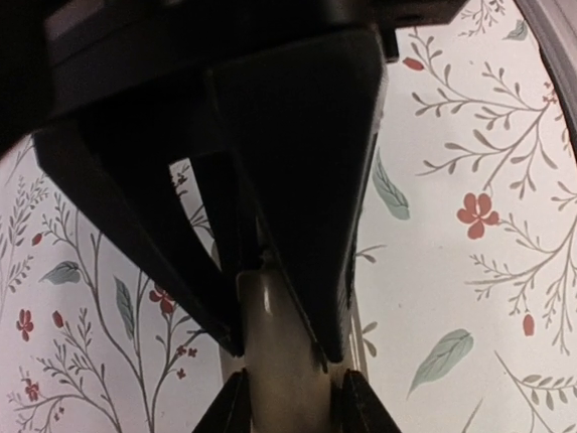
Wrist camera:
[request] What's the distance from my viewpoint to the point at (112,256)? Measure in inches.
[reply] 5.7 inches
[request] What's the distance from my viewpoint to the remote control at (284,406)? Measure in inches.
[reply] 3.4 inches
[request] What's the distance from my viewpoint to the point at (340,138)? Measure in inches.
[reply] 1.7 inches
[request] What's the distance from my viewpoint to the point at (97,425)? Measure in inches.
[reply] 4.8 inches
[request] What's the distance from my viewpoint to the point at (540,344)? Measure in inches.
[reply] 4.0 inches
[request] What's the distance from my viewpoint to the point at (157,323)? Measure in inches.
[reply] 5.2 inches
